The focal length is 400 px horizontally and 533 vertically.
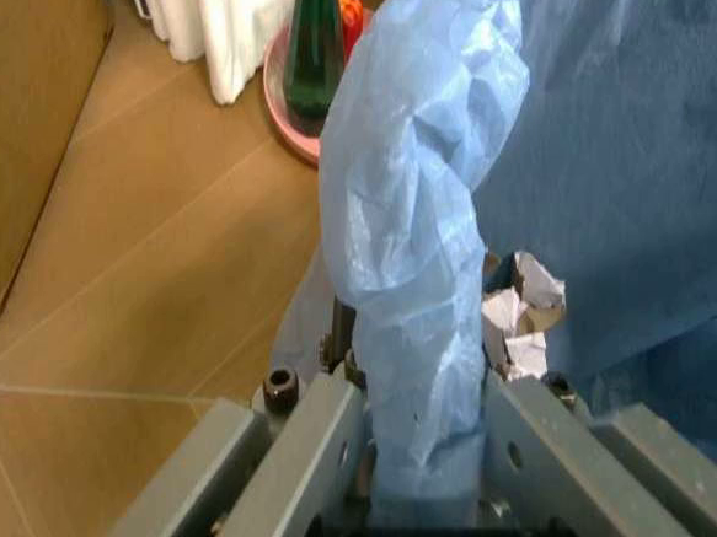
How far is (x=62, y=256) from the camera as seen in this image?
42.5cm

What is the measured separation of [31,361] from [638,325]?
504 millimetres

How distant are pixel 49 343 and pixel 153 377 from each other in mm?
106

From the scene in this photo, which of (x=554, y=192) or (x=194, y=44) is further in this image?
(x=194, y=44)

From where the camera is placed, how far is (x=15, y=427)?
0.367 meters

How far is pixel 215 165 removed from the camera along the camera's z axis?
1.591ft

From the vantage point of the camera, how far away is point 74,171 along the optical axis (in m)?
0.460

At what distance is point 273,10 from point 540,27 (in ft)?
1.382

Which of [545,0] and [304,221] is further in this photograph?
[304,221]

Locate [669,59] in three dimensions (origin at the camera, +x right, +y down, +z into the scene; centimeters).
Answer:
(12.5, -6.3, 15.8)

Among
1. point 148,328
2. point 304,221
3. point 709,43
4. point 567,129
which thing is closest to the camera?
point 709,43

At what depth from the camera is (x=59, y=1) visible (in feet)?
1.411

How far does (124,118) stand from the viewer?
19.40 inches

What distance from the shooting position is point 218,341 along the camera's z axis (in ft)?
1.363

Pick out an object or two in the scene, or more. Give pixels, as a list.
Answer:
- bag [413,248]

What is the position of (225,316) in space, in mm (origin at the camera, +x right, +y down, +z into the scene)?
(-141, 38, 425)

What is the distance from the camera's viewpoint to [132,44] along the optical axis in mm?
534

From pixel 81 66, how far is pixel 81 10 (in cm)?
4.8
